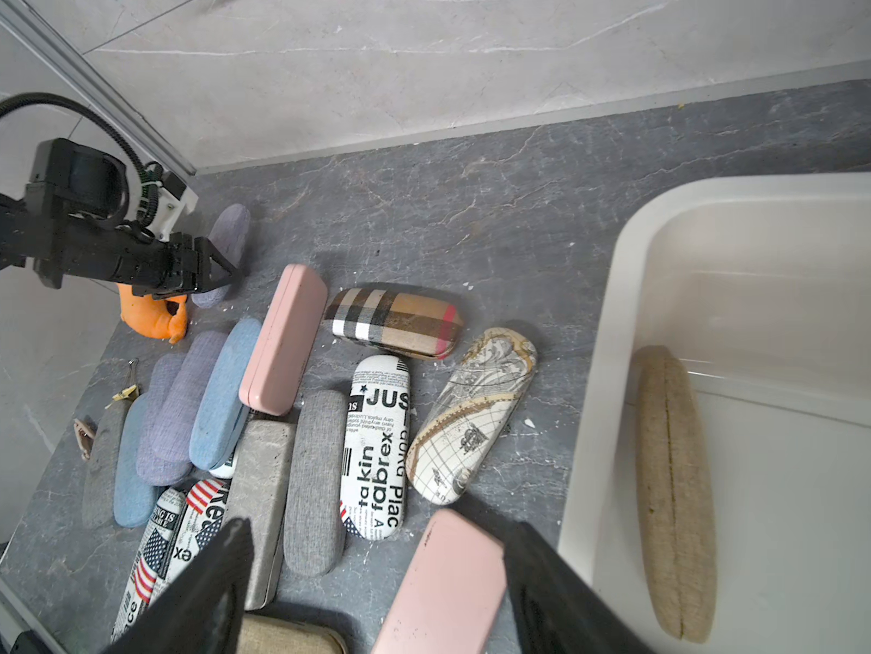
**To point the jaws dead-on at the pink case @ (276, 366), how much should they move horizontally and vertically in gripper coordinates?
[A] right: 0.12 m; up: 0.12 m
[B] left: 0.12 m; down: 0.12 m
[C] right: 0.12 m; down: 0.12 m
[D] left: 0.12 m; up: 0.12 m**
[B] left: 0.12 m; down: 0.12 m

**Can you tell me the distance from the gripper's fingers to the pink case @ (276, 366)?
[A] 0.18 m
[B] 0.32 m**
[B] 0.32 m

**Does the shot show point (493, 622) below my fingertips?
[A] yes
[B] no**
[A] yes

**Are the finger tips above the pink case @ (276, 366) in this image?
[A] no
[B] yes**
[A] no

